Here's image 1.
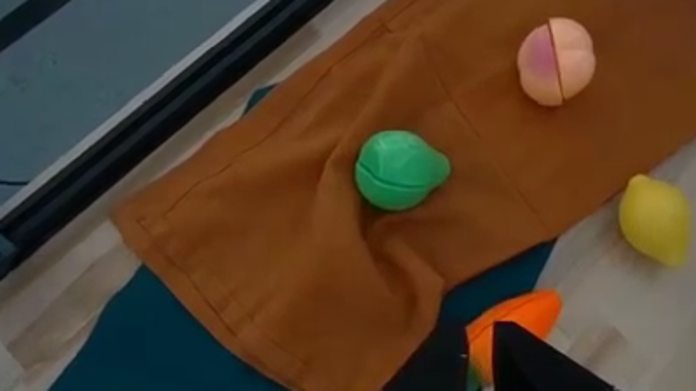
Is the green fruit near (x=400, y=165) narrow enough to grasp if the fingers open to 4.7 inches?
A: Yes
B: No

A

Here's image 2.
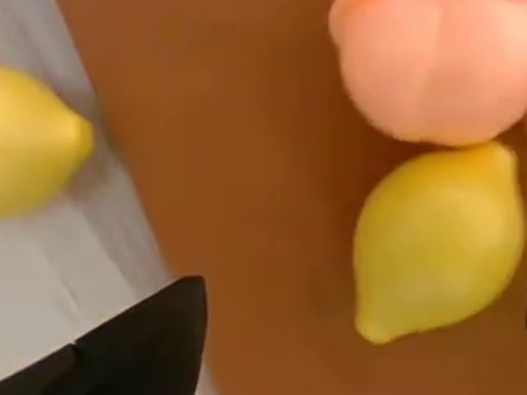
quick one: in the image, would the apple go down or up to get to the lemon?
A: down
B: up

A

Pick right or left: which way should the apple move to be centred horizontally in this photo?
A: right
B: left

B

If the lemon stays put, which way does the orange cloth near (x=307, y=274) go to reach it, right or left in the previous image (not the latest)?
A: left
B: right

B

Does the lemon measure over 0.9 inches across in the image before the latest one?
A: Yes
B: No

A

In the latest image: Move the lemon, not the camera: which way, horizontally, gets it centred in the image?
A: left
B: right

A

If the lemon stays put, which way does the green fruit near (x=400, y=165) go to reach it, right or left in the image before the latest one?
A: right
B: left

A

